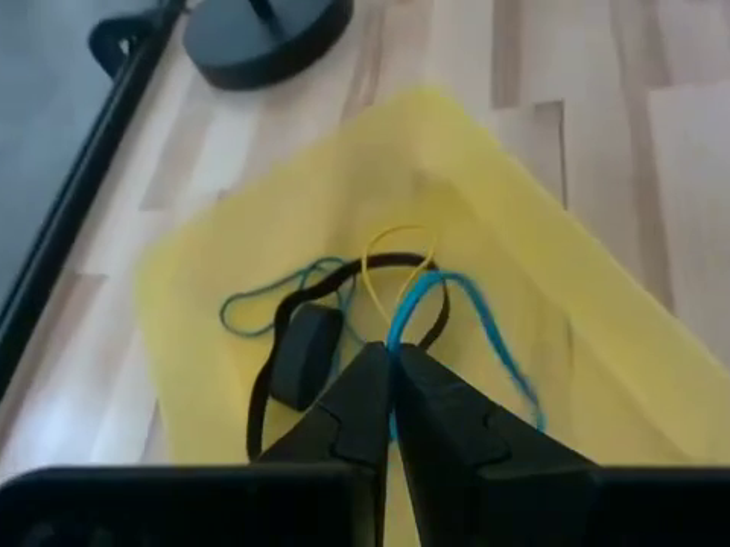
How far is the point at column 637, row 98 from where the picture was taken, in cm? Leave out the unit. 28.6
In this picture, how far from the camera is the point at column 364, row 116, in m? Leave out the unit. 0.256
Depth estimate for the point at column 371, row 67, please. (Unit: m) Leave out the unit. 0.370
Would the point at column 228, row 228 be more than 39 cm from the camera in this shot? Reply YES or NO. NO
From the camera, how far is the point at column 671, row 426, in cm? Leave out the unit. 20.5
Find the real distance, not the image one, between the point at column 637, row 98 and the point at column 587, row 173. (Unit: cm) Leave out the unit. 5.9
